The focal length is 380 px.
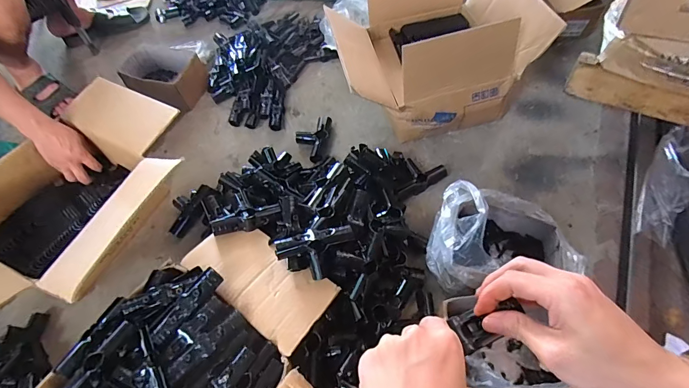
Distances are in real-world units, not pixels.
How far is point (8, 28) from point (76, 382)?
75.6cm

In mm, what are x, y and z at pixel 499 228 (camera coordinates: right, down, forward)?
(332, 73, 803)

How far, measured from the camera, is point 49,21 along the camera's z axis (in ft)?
4.021

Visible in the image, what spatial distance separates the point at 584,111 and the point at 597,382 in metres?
0.917

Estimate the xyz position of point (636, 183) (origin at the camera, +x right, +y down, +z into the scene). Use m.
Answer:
(0.641, -0.024, 0.825)

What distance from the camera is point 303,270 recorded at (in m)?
0.658

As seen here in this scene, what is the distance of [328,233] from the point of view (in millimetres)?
632

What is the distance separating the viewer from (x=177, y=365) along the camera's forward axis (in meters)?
0.555

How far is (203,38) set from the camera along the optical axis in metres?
1.260

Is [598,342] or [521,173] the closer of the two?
[598,342]

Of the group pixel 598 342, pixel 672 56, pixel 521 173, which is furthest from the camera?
pixel 521 173

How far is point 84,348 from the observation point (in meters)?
0.574

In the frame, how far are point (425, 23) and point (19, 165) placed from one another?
1.084 metres

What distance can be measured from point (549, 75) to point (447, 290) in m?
0.733

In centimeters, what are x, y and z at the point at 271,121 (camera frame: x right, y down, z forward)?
(-19.8, -19.7, 102.1)

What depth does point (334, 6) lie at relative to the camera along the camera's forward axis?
119.7 cm

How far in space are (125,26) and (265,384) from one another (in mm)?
1332

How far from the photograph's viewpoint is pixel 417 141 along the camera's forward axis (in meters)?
0.963

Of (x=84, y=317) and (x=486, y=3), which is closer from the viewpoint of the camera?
(x=84, y=317)

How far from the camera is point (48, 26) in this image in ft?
4.075

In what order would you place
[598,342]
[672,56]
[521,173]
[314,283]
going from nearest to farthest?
[598,342]
[314,283]
[672,56]
[521,173]

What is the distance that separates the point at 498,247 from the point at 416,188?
0.707 feet

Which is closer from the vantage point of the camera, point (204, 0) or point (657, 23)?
point (657, 23)
